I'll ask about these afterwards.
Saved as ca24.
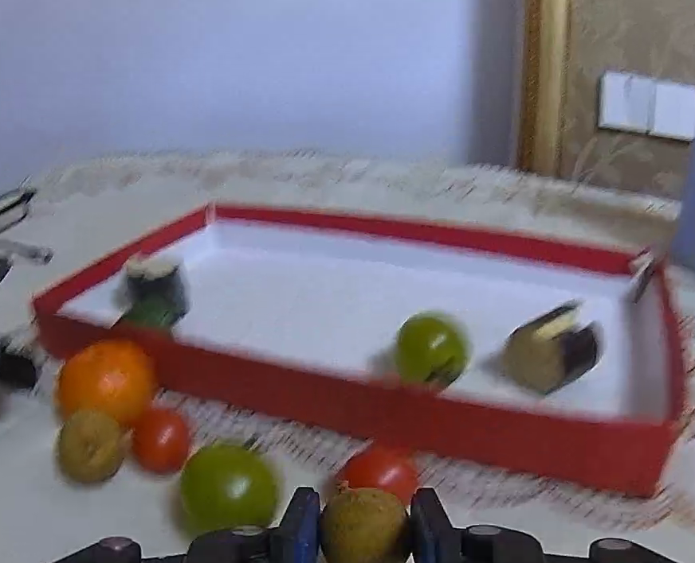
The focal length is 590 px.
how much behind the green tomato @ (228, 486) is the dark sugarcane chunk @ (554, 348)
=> 7.3 centimetres
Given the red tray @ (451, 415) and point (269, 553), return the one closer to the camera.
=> point (269, 553)
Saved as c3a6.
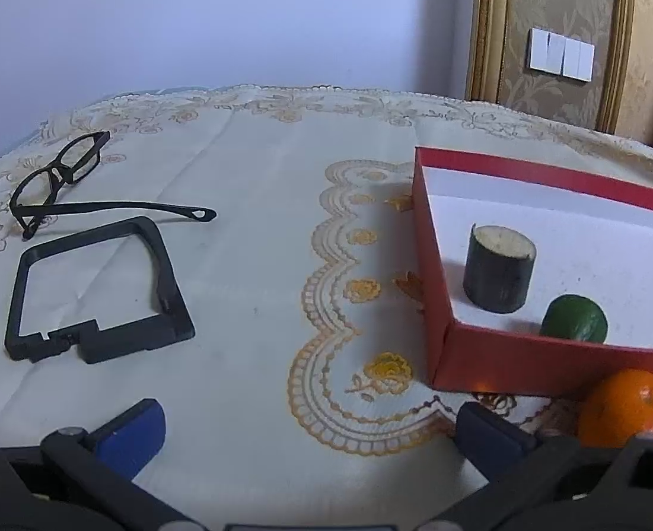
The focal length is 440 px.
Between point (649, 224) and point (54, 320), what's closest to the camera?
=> point (54, 320)
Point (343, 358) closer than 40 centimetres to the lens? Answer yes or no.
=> yes
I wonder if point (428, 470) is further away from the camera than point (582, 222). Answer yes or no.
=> no
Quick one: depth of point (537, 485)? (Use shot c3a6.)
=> 6.8 centimetres
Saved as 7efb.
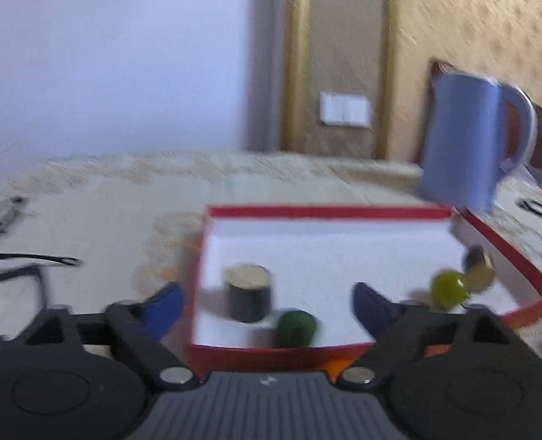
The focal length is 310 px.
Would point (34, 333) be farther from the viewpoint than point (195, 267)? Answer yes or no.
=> no
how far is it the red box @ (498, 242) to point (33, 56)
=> 113.2 centimetres
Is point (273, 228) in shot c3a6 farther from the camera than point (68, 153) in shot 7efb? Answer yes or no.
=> no
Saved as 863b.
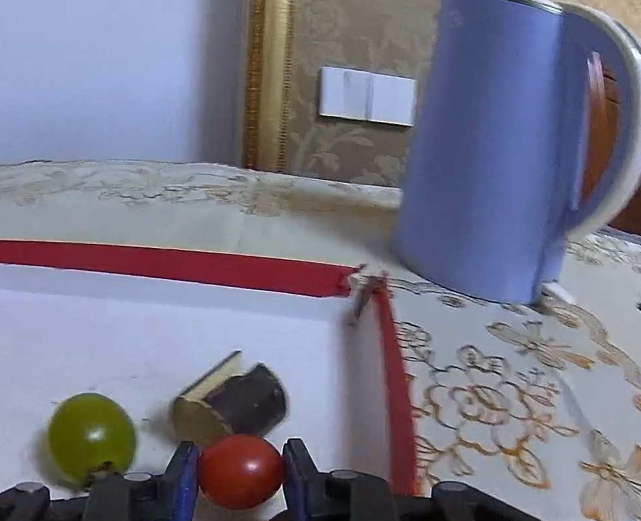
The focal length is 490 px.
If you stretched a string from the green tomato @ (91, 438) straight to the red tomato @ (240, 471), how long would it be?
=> 6.3 centimetres
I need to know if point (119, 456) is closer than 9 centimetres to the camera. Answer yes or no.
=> no
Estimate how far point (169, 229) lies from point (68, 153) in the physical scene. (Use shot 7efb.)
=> 69.6 centimetres
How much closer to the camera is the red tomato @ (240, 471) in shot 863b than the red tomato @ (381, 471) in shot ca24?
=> 7.3 centimetres
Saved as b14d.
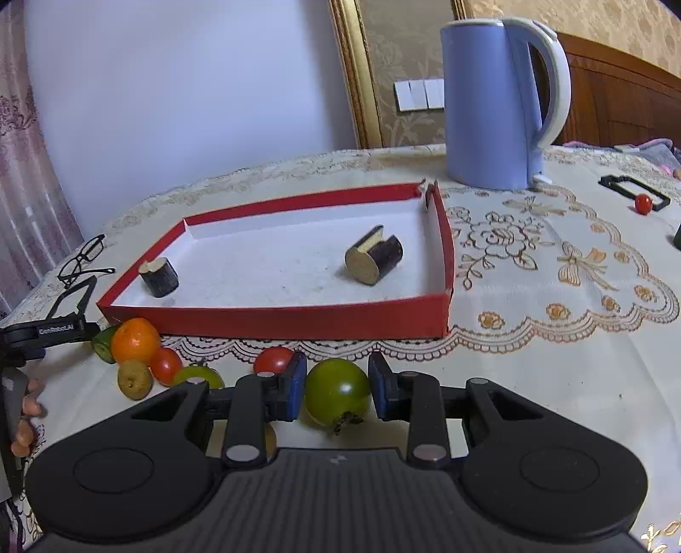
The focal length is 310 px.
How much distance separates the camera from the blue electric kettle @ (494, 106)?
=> 30.5 centimetres
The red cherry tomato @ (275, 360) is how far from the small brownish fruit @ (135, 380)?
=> 10.7 centimetres
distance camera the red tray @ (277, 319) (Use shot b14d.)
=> 19.9 centimetres
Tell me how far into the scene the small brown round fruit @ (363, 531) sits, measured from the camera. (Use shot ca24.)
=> 11.3 centimetres
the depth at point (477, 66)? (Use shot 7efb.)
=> 107.2 centimetres
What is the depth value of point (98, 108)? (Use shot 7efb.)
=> 75.7 centimetres
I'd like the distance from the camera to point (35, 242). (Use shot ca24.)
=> 49.3 centimetres
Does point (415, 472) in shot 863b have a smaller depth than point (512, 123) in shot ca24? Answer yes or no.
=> yes
